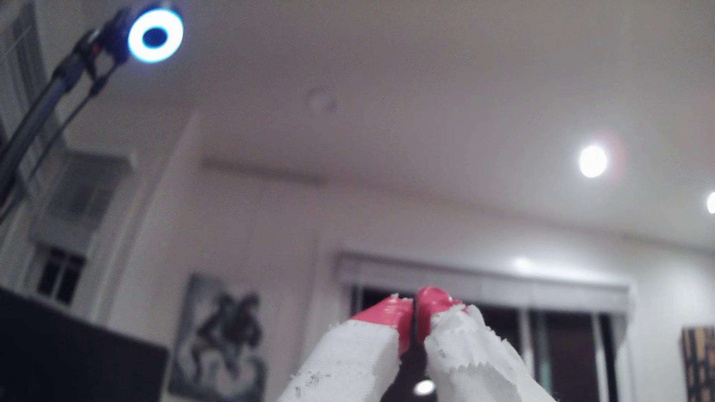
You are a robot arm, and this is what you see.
> distance the surface at x=482, y=282 and the surface at x=503, y=289
Measure in centimeters. Leave out the unit.
8
> What distance is the surface at x=482, y=282 from the camera at? Measure in centimeters. Leave out the unit.
157
> What's the camera depth reading for the surface at x=503, y=289? Measure in centimeters. Leave out the unit.
156
